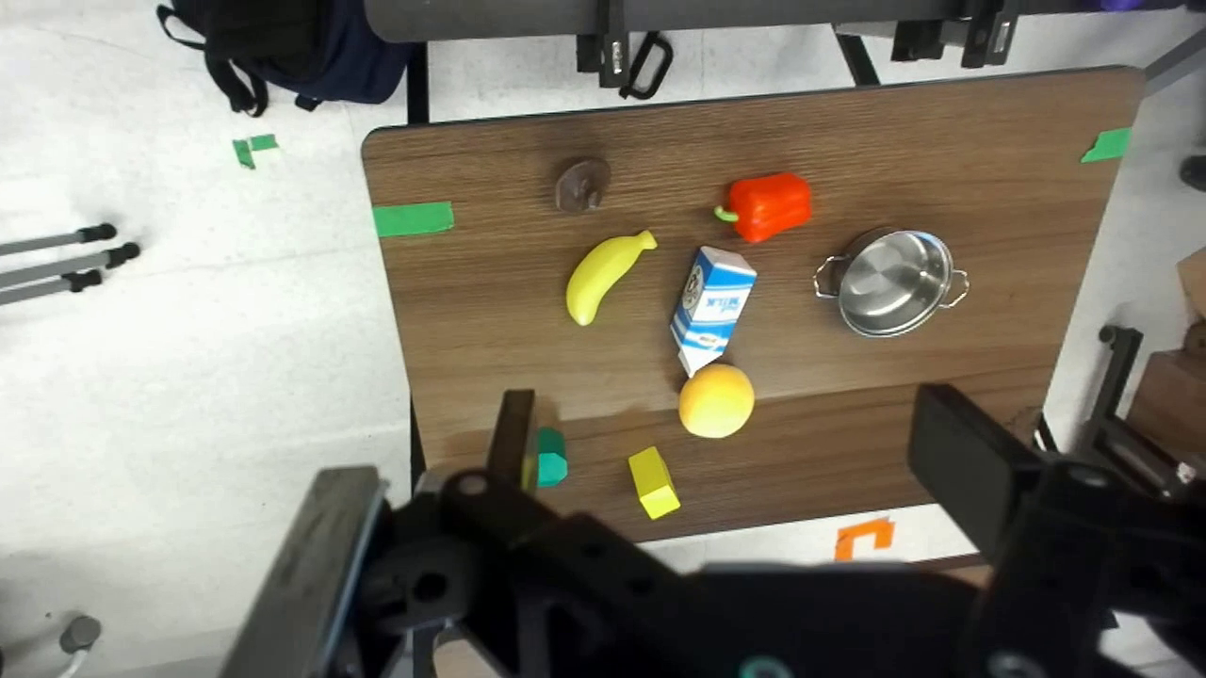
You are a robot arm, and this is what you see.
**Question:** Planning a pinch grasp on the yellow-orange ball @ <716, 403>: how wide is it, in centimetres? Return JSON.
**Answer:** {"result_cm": 7.1}

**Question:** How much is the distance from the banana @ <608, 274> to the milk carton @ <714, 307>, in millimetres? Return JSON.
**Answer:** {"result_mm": 95}

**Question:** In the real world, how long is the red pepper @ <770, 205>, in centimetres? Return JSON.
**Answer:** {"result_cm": 7.4}

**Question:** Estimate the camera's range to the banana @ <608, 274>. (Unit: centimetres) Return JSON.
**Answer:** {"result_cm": 57.3}

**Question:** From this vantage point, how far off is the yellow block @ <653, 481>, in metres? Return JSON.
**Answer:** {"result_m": 0.672}

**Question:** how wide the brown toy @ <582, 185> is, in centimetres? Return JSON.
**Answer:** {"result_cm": 4.1}

